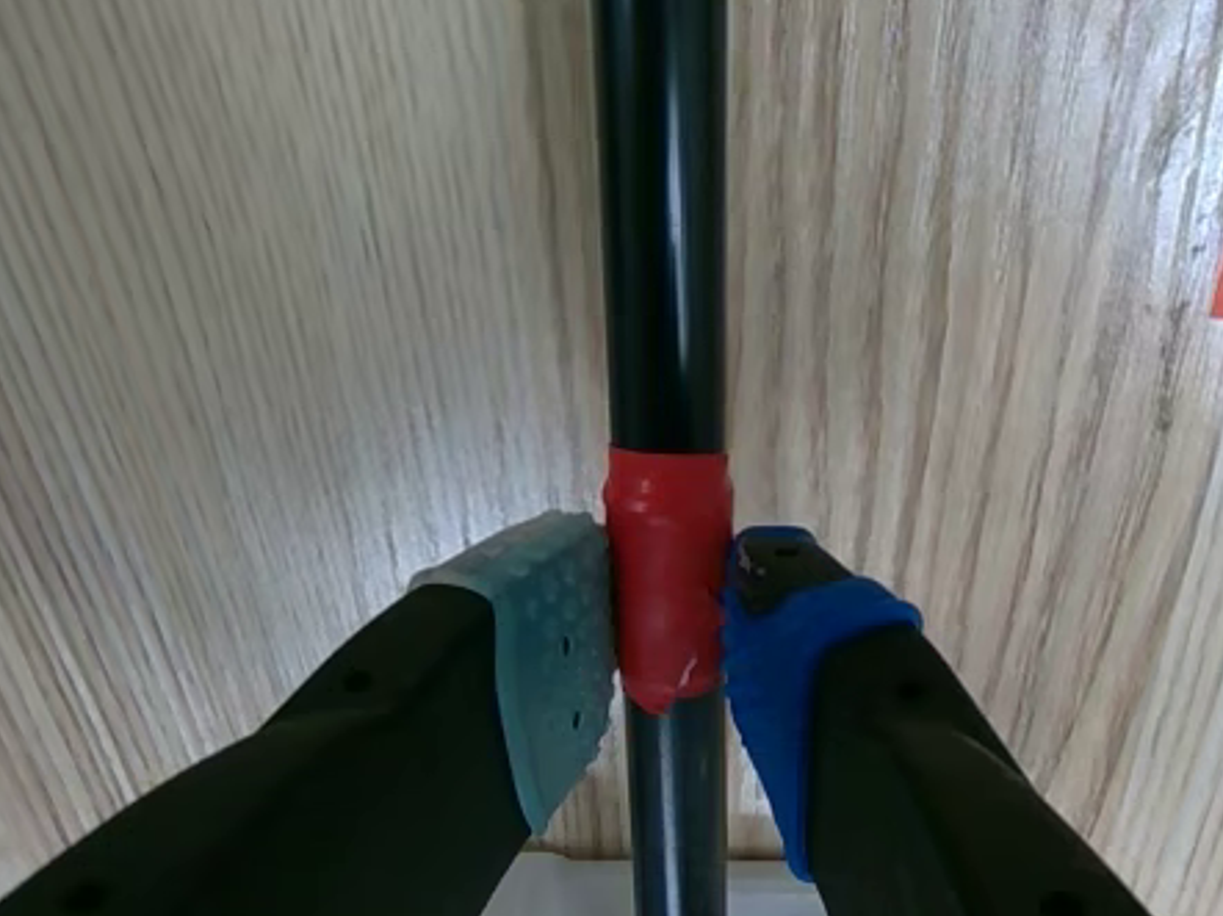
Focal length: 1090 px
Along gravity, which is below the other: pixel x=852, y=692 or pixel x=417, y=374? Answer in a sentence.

Of pixel x=852, y=692 and pixel x=417, y=374, pixel x=417, y=374 is lower.

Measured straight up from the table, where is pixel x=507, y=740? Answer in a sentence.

Relative to the table, the height of pixel x=507, y=740 is 1.7 inches.

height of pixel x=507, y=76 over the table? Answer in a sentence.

Pixel x=507, y=76 is 0.0 inches above the table.

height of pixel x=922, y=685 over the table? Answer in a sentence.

Relative to the table, the height of pixel x=922, y=685 is 1.9 inches.

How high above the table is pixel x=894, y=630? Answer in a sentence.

Relative to the table, the height of pixel x=894, y=630 is 1.6 inches.

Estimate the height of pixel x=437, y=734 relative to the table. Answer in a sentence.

Measured up from the table, pixel x=437, y=734 is at 2.1 inches.

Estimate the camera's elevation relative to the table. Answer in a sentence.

The lens's height over the table is 4.5 inches.

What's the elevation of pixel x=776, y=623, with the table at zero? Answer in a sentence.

Relative to the table, the height of pixel x=776, y=623 is 1.5 inches.

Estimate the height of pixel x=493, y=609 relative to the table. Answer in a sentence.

Measured up from the table, pixel x=493, y=609 is at 1.6 inches.

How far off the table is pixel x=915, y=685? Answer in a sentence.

Measured up from the table, pixel x=915, y=685 is at 1.9 inches.

